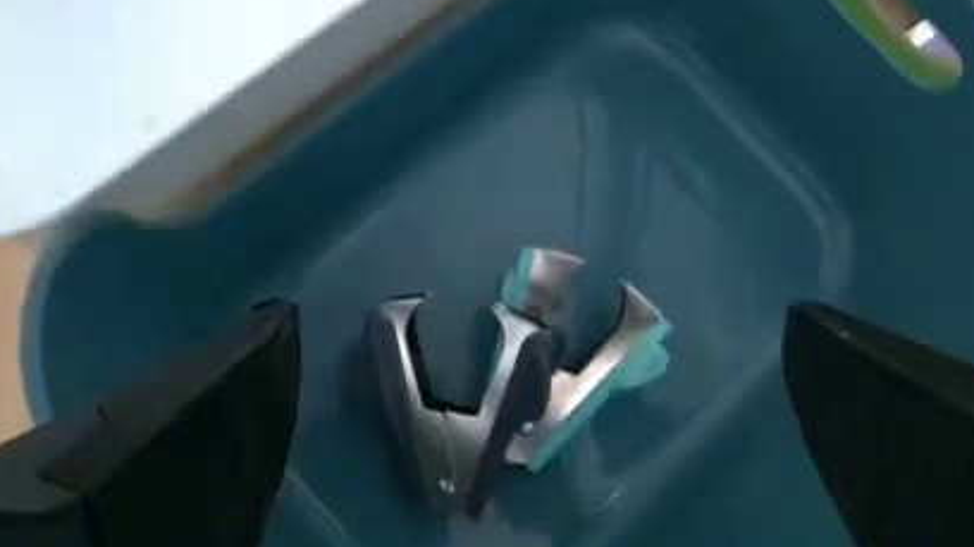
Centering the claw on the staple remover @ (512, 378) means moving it three millimetres left and forty-seven millimetres down.
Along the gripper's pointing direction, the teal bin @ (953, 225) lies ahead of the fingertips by ninety-one millimetres.
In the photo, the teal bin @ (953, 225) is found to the right of the gripper.
